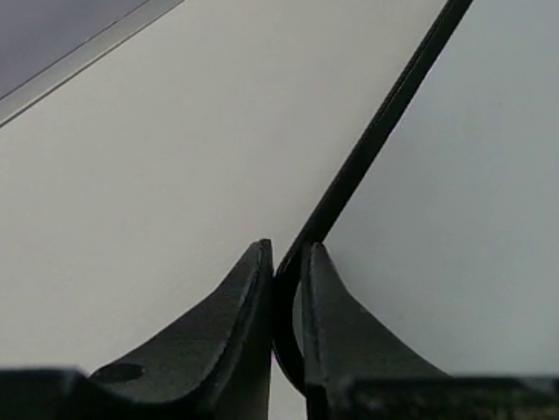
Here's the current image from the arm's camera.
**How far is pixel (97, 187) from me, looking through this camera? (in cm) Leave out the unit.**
39.9

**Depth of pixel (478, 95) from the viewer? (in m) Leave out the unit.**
0.368

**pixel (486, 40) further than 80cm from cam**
No.

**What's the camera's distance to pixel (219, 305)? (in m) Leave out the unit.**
0.103

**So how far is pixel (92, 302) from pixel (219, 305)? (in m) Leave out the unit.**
0.283

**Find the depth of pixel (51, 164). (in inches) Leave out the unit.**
16.4

